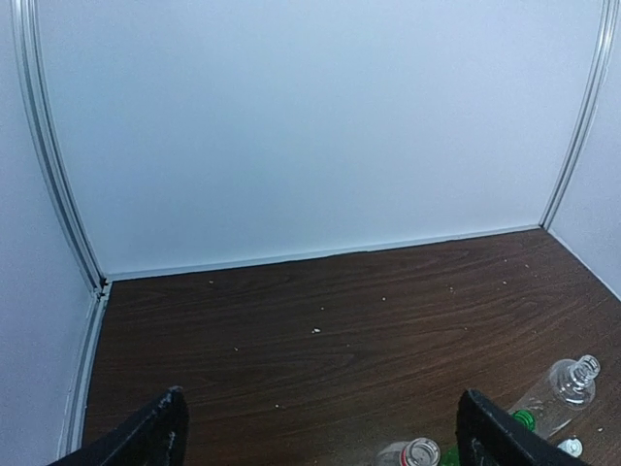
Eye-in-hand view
> Along the viewing direction, how far away is pixel column 228, row 428? Reply in plain English.
Close to 35.4 cm.
> If I'm looking through this camera, how far away is pixel column 566, row 276? Reply in plain English.
63.2 cm or so.
> For this image, is pixel column 405, row 140 less than 100 cm away from the camera? True or false?
true
> 100 cm: is pixel column 412, row 83 farther than that from the camera? True or false?
false
> Is pixel column 595, row 182 further back in the scene than pixel column 463, row 81? True or false?
true
> From the camera, how far is pixel column 90, row 396? Reply in plain English.
It's 35.3 cm away.
> Measure the straight-line distance from pixel column 463, row 81 to pixel column 566, row 276. Reply in plain English.
approx 51.6 cm
